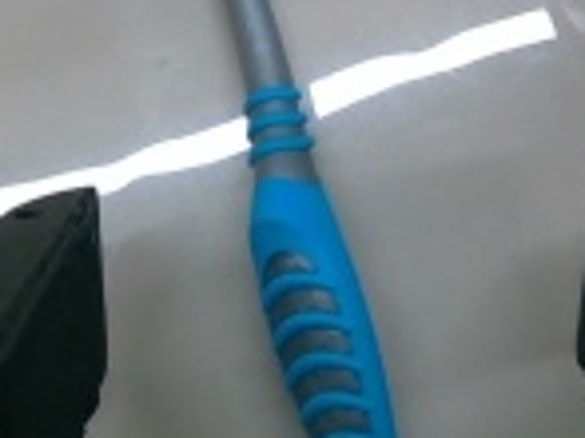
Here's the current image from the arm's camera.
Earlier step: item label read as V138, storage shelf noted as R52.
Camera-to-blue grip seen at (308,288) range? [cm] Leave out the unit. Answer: 10.1
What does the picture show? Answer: A blue and grey handle with a ribbed grip lies on a shiny grey surface, with black gripper parts at the edges.
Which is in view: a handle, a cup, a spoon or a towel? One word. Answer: Handle
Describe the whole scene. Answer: A grey tool or brush handle with blue rubbery ridges runs down the middle of a smooth grey surface. A bright white streak, likely a light reflection, crosses behind it. Dark gripper fingers show at the left and right edges.
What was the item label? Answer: The item label was V138.
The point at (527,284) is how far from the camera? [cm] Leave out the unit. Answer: 11.9
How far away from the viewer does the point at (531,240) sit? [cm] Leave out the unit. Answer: 12.0
